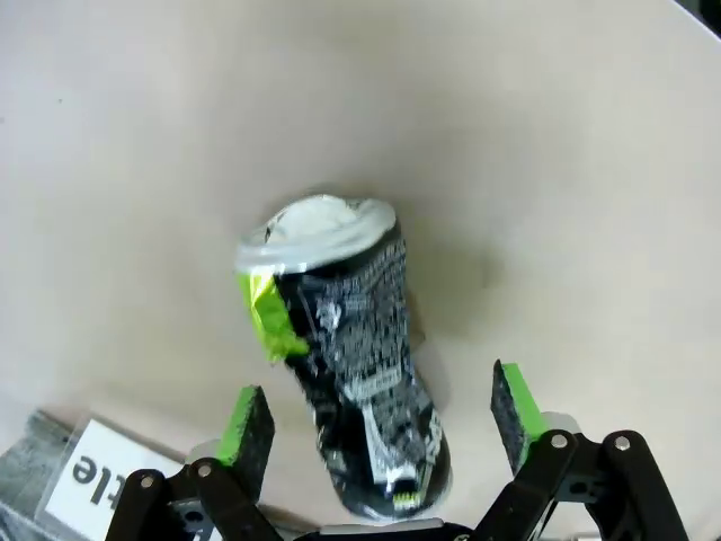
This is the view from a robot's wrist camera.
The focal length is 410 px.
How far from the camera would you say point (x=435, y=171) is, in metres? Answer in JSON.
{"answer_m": 0.149}
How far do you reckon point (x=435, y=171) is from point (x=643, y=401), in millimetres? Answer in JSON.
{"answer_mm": 175}
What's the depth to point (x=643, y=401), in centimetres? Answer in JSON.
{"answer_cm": 18.4}
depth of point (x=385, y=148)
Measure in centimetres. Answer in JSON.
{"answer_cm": 14.7}
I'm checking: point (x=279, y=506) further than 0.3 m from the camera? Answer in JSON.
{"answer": false}
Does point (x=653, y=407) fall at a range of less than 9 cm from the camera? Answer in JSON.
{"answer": false}
